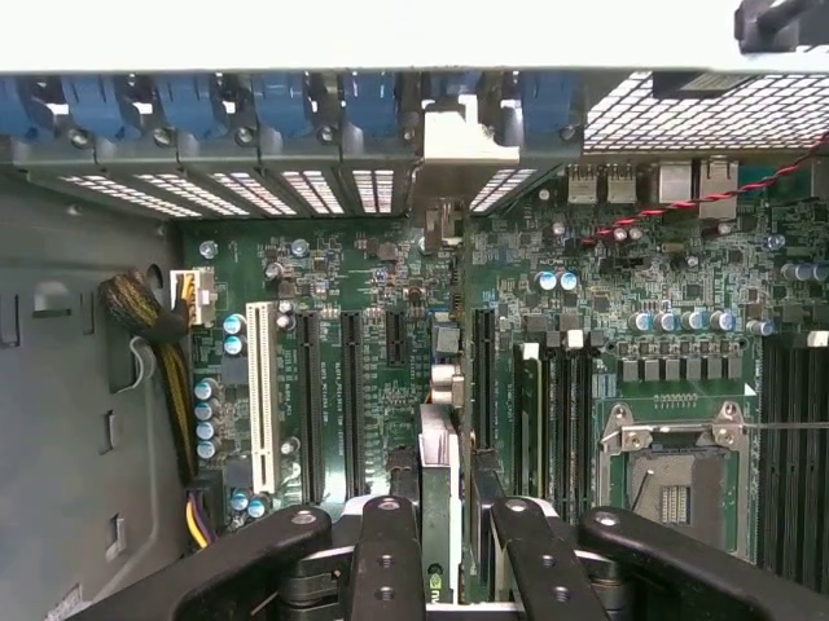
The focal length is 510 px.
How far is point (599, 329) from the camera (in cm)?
24.2
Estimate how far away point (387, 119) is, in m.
0.12
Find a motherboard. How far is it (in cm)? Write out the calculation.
Position in the image: (609, 333)
Opposite edges: (193, 362), (778, 371)
Size in pixels = √((778 - 193)² + (371 - 362)²) = 585 px
Actual size ≈ 27.7 cm
Distance = focal length · actual size / size in pixels = 510 · 27.7 / 585 = 24.1 cm
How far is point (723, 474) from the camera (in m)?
0.25
